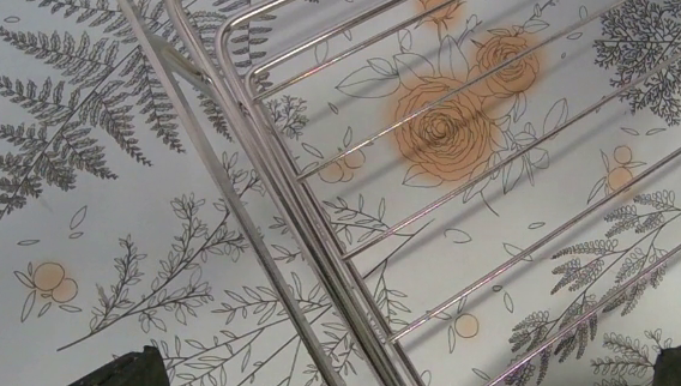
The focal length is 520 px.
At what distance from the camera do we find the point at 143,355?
0.093m

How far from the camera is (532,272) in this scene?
0.642 feet

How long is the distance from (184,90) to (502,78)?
0.418 ft

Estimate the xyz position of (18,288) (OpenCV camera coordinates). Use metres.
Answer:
(-0.110, 0.033, 0.191)

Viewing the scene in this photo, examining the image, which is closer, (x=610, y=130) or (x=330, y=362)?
(x=330, y=362)

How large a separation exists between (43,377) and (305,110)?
0.422 feet

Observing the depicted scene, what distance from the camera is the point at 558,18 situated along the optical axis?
0.217m

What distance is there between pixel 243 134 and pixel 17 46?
9.1cm

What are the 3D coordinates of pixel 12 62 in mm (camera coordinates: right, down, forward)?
(-121, -48, 206)

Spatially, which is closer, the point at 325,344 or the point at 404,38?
the point at 325,344

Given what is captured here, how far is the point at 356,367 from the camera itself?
0.616 feet

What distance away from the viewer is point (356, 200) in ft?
0.654

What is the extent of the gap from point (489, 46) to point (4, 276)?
0.660 ft

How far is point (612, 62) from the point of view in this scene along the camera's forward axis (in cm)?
21.4

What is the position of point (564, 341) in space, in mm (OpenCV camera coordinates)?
(86, 57, 191)

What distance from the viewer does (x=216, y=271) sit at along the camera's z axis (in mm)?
193

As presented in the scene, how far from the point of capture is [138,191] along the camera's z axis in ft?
0.649

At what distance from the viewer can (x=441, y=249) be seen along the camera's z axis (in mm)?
196

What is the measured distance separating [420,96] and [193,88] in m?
0.088

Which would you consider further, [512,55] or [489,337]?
[512,55]

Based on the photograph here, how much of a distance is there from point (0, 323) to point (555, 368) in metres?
0.197
